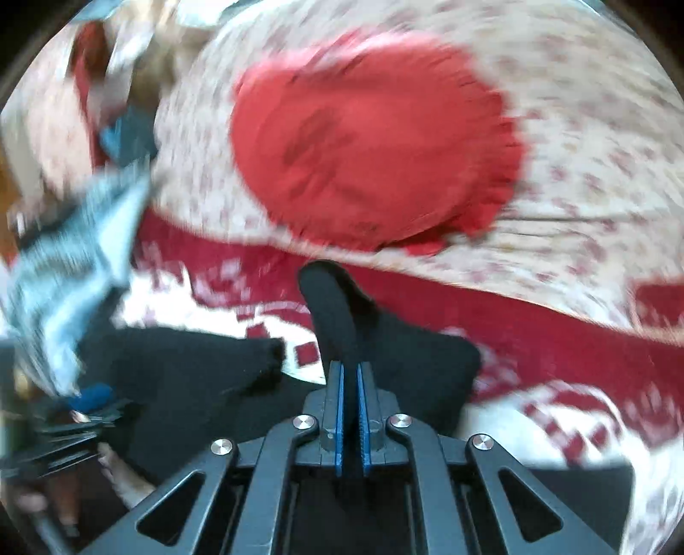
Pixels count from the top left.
Between point [414, 208] and point [179, 130], the one closer to the camera is point [414, 208].
Out of point [214, 365] and point [463, 424], closest to the camera is point [463, 424].
As far as I can tell, point [456, 209] is 11.3 in from the camera.
From point [414, 208] to point [214, 365] it is 10.7 in.
Of point [524, 454] and point [480, 376], the one sitting further away is point [480, 376].
A straight line from point [463, 424] to point [456, 209] would be 9.6 in long.
The straight-line distance between point [179, 130] and point [524, 454] is 36.2 in.
